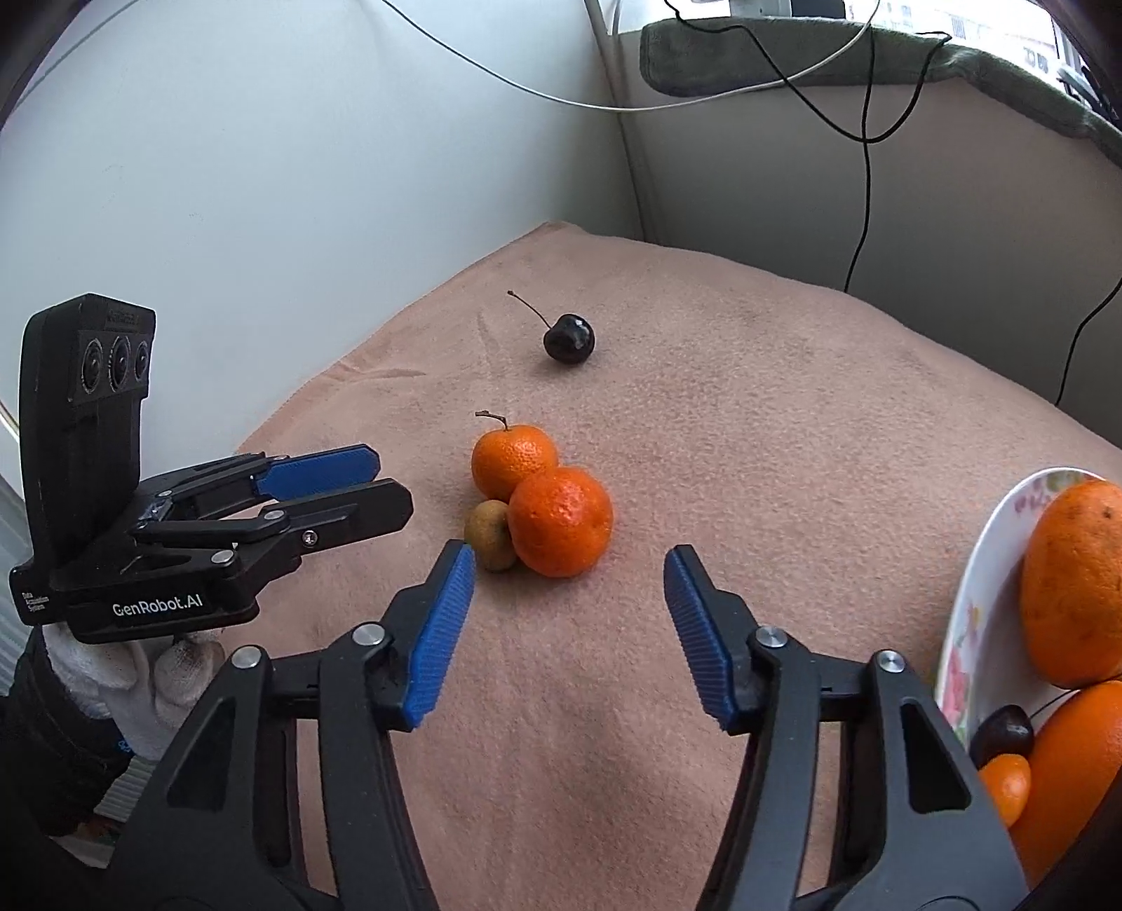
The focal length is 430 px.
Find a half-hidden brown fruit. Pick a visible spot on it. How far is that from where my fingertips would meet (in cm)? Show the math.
Where the fingertips would meet: at (568, 561), depth ≈ 12.9 cm
Half-hidden brown fruit: at (489, 535), depth ≈ 16.1 cm
Forward = object depth - fingertip depth = 16.1 - 12.9 = 3.2 cm
Right of the fingertips ≈ -3.0 cm
Down from the fingertips ≈ -0.1 cm
Distance = √(forward² + right² + down²) = √(3.2² + (-3.0)² + (-0.1)²) = 4.4 cm
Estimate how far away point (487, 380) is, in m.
0.252
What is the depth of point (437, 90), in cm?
24.6
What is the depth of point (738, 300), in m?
0.240
